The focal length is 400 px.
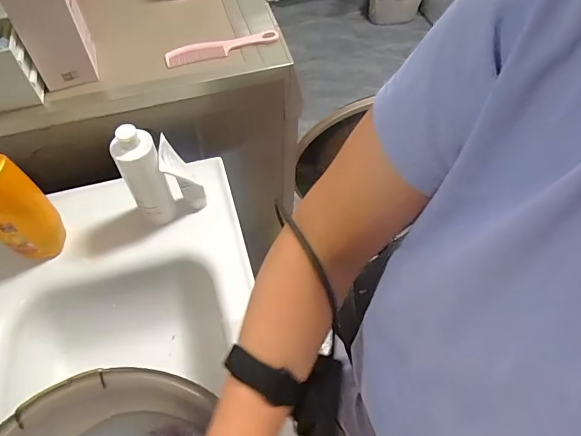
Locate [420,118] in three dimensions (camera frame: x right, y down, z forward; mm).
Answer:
(78, -61, 251)

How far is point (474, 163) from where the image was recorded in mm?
230

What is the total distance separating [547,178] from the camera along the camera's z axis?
0.673 ft

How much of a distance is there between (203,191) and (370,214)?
0.406 m

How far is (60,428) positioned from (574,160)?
1.944 feet

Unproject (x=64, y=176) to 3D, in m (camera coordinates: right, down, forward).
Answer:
(-0.486, -0.088, 0.806)

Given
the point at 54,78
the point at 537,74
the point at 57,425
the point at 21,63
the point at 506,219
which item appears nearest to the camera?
the point at 537,74

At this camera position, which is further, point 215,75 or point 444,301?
point 215,75

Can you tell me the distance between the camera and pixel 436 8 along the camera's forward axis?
215.7cm

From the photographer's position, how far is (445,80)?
0.748 ft

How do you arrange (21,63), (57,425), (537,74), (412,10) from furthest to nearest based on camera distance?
(412,10), (21,63), (57,425), (537,74)

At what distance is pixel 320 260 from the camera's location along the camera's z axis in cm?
34.2

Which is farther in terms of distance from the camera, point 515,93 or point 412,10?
point 412,10

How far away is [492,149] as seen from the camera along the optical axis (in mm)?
220

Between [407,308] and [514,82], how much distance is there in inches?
6.34

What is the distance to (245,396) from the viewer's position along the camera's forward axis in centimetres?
33.4

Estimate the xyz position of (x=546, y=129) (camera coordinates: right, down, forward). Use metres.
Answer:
(0.118, -0.042, 0.200)

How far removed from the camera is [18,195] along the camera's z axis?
20.38 inches

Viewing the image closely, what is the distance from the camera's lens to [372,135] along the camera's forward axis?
31.1 centimetres

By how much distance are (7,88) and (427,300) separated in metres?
0.672

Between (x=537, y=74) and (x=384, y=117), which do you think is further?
(x=384, y=117)

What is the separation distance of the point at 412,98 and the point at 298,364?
22.5 centimetres

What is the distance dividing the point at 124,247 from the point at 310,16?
1.804 meters
